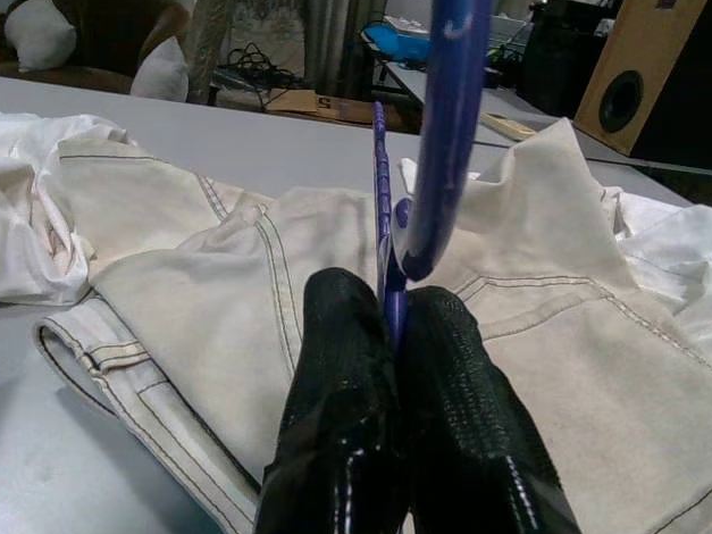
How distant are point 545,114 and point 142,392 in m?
1.05

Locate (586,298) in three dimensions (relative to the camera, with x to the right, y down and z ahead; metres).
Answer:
(0.137, 0.019, 0.276)

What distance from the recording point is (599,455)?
7.62 inches

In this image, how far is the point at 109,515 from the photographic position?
0.18m

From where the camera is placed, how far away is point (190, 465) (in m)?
0.17

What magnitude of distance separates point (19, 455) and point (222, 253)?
122mm

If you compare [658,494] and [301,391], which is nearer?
[301,391]

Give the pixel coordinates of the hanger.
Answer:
[445, 118]

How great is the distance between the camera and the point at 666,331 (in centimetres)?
25.7

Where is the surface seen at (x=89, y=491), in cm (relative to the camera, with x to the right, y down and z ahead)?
(-10.9, 9.1, 18.9)

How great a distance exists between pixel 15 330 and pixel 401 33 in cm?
129.1

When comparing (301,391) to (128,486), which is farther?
(128,486)

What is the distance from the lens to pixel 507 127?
2.645 feet

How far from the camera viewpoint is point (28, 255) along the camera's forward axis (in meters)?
0.29

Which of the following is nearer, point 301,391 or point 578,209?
point 301,391

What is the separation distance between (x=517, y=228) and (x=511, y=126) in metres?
0.57

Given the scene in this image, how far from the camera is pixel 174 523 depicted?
18.4 cm

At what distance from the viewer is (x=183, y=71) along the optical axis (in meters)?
1.20
